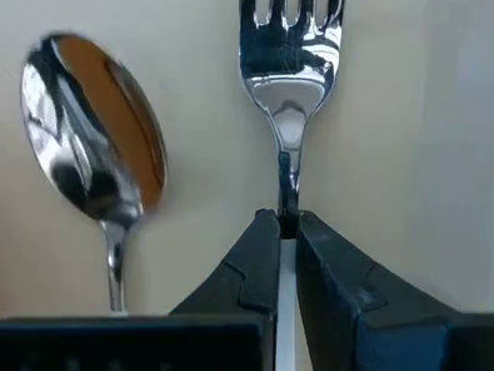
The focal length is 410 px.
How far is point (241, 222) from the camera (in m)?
0.135
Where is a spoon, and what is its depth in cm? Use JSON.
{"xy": [93, 130], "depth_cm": 10.9}
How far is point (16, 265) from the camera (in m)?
0.144
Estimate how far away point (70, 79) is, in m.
0.106
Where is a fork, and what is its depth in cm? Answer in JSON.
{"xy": [288, 49], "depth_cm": 11.4}
